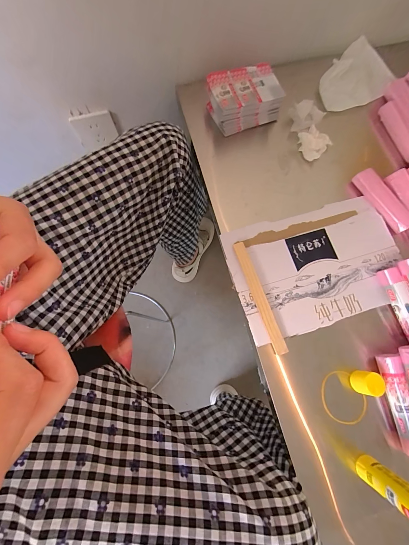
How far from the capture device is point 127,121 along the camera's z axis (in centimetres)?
51.2

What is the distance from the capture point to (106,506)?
0.23 meters

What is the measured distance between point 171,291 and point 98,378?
53.7 cm

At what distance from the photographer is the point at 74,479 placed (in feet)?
0.77

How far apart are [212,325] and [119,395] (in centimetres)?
52.2

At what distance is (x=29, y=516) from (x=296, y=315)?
36.1 centimetres

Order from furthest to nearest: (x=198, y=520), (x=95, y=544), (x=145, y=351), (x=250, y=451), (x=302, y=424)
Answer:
(x=145, y=351) > (x=302, y=424) > (x=250, y=451) > (x=198, y=520) > (x=95, y=544)

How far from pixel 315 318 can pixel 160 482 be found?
0.28 metres

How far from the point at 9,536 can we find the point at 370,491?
40.6 cm

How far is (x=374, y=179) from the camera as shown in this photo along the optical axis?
1.328 ft

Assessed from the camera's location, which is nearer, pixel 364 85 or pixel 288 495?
pixel 288 495

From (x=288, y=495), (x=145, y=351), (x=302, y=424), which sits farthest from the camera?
(x=145, y=351)

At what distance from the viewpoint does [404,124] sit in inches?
17.67

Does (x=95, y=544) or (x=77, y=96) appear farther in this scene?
(x=77, y=96)

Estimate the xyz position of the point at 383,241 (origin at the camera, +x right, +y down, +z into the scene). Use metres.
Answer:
(0.296, -0.052, 0.389)

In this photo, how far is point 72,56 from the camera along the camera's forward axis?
15.09 inches

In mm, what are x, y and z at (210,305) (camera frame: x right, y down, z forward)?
(20, 115, 810)

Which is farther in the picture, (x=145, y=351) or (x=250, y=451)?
(x=145, y=351)

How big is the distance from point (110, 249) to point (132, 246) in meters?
0.04

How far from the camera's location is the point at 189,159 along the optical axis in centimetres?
41.6

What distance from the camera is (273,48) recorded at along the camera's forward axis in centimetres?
49.3

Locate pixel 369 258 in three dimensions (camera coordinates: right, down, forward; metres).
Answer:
(0.268, -0.024, 0.381)

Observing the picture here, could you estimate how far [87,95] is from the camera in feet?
1.49
